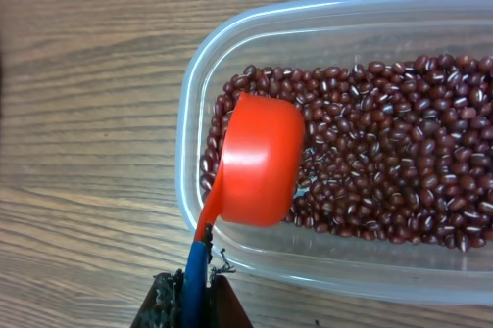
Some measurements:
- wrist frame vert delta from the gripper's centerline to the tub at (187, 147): 0.024 metres up.
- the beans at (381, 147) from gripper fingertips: 0.124 metres.
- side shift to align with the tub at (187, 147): 0.007 metres to the left.
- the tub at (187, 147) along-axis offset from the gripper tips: 0.061 metres.
